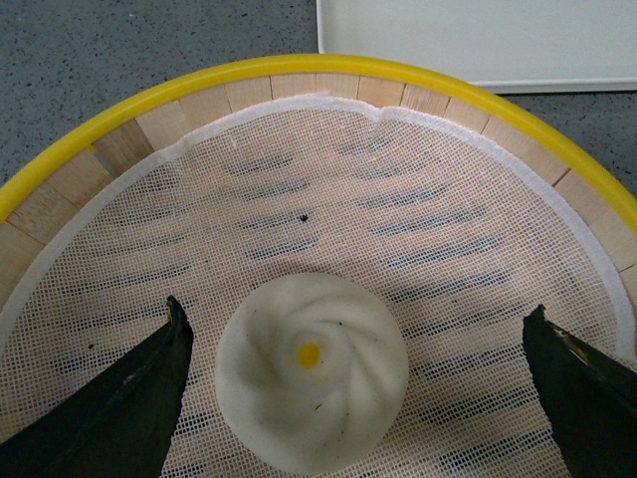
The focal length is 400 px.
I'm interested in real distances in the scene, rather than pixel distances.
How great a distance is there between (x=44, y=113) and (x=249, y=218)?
6.14 inches

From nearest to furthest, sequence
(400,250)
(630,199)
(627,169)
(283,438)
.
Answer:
(283,438) < (630,199) < (400,250) < (627,169)

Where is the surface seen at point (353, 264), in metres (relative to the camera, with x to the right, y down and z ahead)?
(0.013, 0.007, 0.149)

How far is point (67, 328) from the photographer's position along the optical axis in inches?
5.26

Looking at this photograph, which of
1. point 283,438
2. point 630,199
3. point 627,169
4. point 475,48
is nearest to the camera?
point 283,438

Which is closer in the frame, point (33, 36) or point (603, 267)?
point (603, 267)

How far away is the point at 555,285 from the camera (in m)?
0.141

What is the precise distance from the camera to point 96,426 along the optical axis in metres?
0.063

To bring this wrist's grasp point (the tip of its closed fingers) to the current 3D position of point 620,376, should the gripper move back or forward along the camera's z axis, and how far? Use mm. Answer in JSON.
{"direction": "back", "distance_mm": 27}

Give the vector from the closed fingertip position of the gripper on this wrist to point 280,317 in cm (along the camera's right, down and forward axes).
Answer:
(-1.9, -0.2, 0.8)

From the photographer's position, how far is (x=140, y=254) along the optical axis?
14.8 centimetres

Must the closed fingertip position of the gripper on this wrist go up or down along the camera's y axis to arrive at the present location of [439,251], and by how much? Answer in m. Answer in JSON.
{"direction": "up", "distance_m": 0.019}

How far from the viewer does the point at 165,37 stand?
242mm

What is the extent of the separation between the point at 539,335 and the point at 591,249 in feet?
0.188

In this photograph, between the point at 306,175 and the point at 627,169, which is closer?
the point at 306,175

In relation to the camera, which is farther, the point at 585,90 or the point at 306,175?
the point at 585,90

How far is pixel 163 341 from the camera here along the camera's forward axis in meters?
0.085

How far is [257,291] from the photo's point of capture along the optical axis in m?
0.120

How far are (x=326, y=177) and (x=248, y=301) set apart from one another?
6.8cm

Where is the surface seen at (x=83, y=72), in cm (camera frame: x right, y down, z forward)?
(-14.0, -10.3, 23.4)

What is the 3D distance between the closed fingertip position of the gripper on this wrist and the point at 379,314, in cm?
1.6

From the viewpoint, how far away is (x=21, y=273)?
5.02 inches

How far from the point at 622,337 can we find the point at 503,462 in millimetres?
54

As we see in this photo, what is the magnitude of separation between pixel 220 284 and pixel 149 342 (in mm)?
61

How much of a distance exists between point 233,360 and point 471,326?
0.082 metres

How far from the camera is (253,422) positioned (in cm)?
10.2

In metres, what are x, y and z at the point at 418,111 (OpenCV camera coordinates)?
(0.039, -0.051, 0.152)
